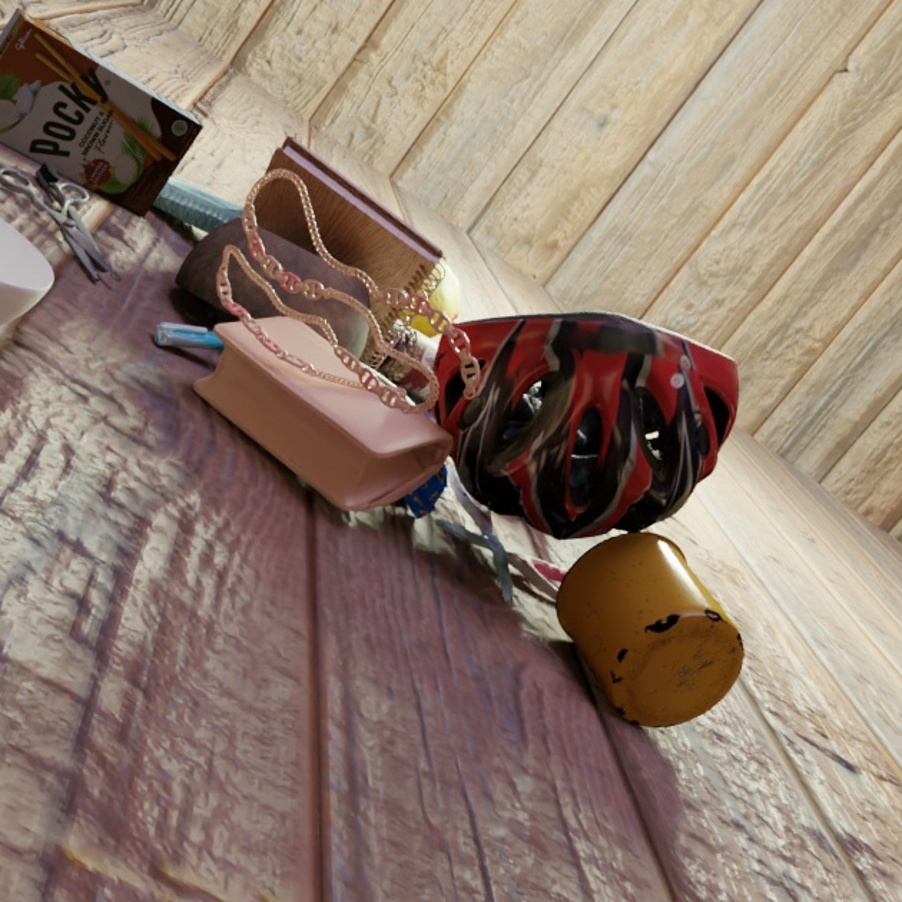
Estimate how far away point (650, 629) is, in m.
0.852
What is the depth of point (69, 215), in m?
1.034
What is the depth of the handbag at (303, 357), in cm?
86.3
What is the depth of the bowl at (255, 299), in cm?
106.3
